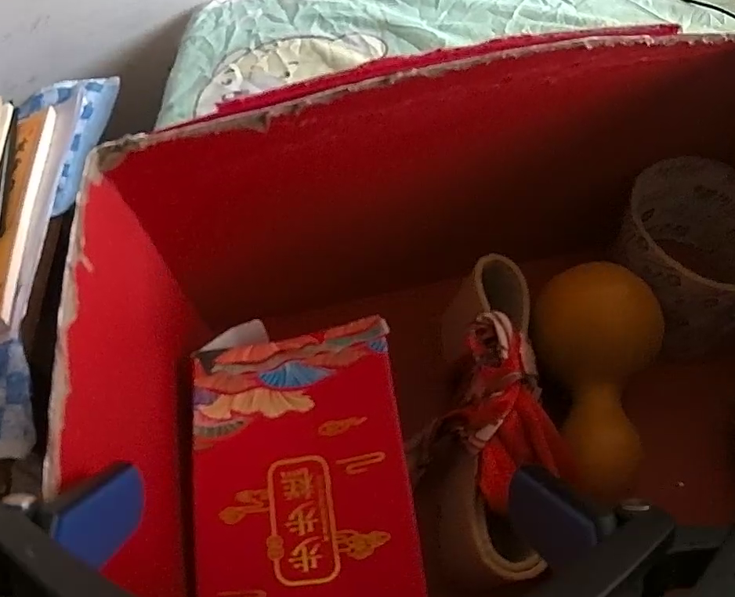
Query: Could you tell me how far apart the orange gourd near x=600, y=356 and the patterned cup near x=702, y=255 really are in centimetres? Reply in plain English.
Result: The distance from the orange gourd near x=600, y=356 to the patterned cup near x=702, y=255 is 11.5 cm.
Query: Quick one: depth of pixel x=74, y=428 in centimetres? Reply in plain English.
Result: Pixel x=74, y=428 is at a depth of 14.4 cm.
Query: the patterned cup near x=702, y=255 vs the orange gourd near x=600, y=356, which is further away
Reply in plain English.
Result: Of the patterned cup near x=702, y=255 and the orange gourd near x=600, y=356, the camera is farther from the patterned cup.
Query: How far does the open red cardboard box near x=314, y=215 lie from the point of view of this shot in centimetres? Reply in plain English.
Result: The open red cardboard box near x=314, y=215 sits 24.7 cm from the camera.
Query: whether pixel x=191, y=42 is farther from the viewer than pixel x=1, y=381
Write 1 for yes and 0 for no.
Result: 1
